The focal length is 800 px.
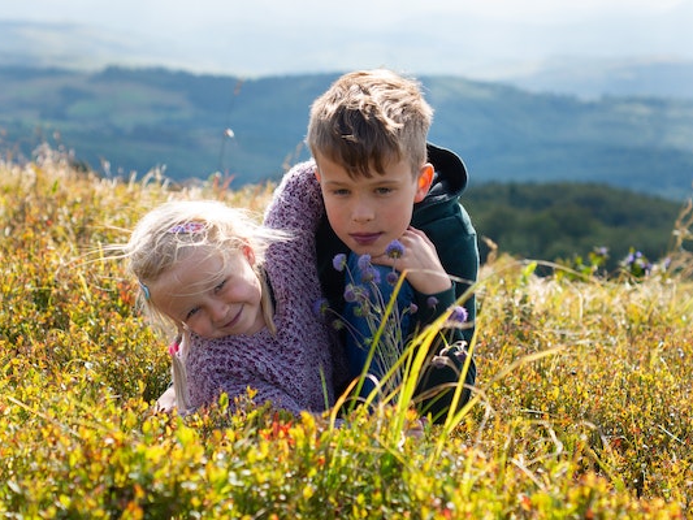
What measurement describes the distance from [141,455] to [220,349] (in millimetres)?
1415

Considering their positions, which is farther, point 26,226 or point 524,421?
point 26,226

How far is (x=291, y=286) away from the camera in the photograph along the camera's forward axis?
4.21 meters

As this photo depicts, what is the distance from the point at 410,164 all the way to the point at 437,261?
0.50 metres

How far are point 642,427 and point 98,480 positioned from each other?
282cm

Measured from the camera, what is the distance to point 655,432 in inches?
161

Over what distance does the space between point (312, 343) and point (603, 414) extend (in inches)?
61.9

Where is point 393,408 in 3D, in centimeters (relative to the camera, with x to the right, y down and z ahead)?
(17, 56, 297)

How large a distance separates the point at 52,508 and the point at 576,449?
2.43 metres

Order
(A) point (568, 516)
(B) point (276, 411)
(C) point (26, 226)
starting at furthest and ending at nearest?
1. (C) point (26, 226)
2. (B) point (276, 411)
3. (A) point (568, 516)

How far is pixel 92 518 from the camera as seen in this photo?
234 centimetres

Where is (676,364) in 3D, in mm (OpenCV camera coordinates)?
(2162, 685, 5192)

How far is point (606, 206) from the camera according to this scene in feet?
169

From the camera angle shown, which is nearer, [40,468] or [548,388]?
[40,468]

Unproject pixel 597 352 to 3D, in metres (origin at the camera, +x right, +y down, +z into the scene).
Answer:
(1.68, 0.62, 5.31)

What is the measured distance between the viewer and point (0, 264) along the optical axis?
556cm

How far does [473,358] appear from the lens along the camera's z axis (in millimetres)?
4587

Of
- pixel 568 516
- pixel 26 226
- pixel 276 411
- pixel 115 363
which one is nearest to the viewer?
pixel 568 516

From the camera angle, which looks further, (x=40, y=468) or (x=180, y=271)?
(x=180, y=271)

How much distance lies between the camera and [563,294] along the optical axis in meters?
7.19

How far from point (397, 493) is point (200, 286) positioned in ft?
5.00

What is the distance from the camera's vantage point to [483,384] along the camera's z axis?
177 inches

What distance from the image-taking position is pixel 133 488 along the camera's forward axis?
2.48 meters
